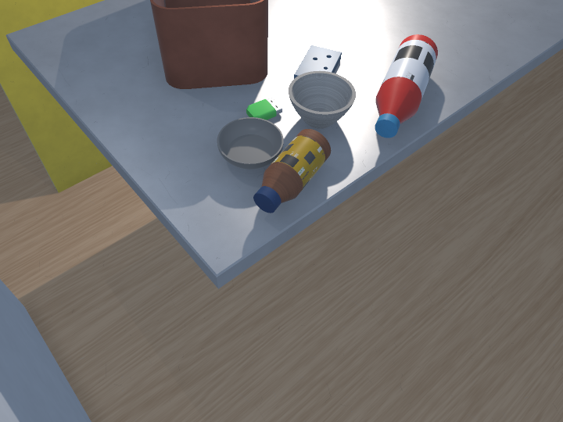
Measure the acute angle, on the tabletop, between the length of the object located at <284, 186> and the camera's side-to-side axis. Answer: 58°.
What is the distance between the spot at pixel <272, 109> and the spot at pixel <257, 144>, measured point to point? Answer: 0.066 m.
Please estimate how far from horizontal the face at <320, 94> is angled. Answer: 59°.
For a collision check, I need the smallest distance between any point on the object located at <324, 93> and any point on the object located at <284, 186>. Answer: 0.029 m.
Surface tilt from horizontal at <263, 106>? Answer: 0°.
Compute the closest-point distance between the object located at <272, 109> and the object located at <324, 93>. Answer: 0.020 m.
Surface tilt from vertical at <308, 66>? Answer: 90°.
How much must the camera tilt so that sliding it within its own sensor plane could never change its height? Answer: 38°.
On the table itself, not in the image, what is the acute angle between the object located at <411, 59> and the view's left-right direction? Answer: 67°.
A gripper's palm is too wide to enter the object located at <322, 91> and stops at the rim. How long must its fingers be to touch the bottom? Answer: 0.043 m.
